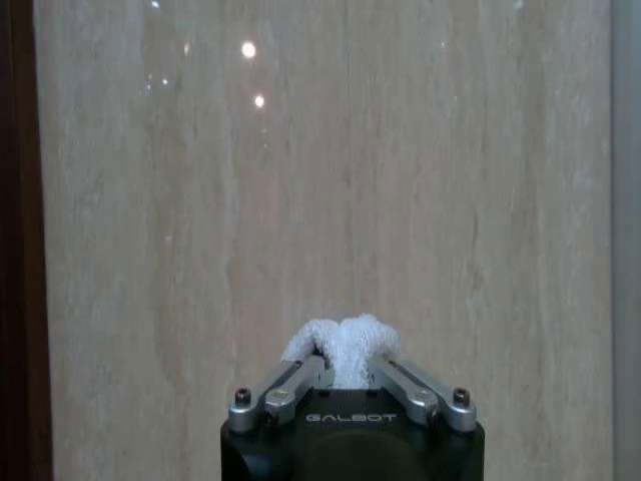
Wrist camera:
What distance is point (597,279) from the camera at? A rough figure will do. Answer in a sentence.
Point (597,279) lies at roughly 32 centimetres from the camera.

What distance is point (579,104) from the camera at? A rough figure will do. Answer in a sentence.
Point (579,104) lies at roughly 32 centimetres from the camera.

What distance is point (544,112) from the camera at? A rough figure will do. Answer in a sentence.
Point (544,112) lies at roughly 31 centimetres from the camera.

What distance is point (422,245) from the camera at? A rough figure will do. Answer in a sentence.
Point (422,245) lies at roughly 30 centimetres from the camera.

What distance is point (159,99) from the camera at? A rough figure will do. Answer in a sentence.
Point (159,99) lies at roughly 27 centimetres from the camera.

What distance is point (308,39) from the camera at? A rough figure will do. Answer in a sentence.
Point (308,39) lies at roughly 28 centimetres from the camera.

